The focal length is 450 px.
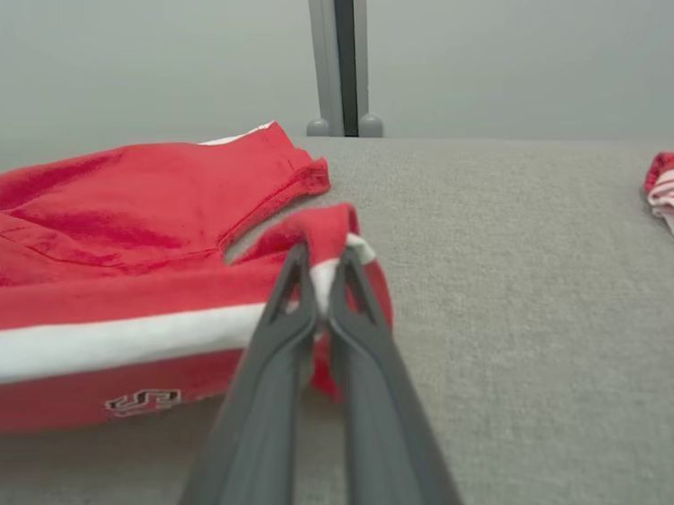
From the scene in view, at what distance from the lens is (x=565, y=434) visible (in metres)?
0.159

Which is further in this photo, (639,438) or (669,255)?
(669,255)

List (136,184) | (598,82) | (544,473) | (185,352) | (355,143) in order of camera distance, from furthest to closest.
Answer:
(598,82) → (355,143) → (136,184) → (544,473) → (185,352)

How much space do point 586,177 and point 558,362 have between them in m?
0.180

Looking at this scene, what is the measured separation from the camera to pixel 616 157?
0.336 metres

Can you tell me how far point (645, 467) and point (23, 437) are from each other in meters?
0.233

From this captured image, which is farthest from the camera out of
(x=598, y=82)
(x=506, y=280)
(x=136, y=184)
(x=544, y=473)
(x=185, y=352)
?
(x=598, y=82)

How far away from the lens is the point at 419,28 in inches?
25.55

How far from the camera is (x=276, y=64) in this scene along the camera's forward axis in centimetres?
70.3

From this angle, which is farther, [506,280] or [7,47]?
[7,47]

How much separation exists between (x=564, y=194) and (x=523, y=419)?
7.08 inches

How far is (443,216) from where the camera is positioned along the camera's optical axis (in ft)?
0.891

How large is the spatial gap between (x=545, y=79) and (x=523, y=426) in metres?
0.643

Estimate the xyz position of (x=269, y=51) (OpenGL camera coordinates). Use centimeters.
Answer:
(-10.8, 31.5, -69.2)

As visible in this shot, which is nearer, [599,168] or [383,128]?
[599,168]

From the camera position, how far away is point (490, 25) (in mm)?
631

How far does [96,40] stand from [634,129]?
2.859ft

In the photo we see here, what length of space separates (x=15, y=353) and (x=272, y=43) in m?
0.678

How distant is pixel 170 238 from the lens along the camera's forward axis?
23.8 cm

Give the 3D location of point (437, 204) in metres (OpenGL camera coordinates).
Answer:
(0.063, 0.031, -0.283)

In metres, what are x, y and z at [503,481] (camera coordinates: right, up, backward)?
(0.057, -0.078, -0.147)

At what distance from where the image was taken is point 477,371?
18.0 cm

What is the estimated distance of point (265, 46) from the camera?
68.8 centimetres
